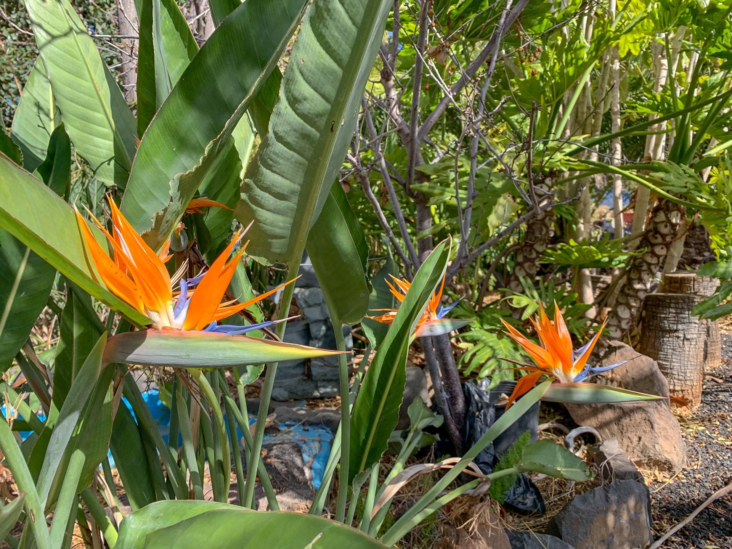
Of the bird of paradise flower located at (158, 284) and the green plant stalk located at (271, 375), the one sitting further away is the green plant stalk.
Of the two, the large green leaf located at (390, 370) and the gray rock located at (636, 418), the one nearest the camera is the large green leaf.
From the image, the width of the green plant stalk located at (271, 375) is estimated at 1.0 cm.
The z-distance from the camera to the black plastic bag is 114.0 cm.
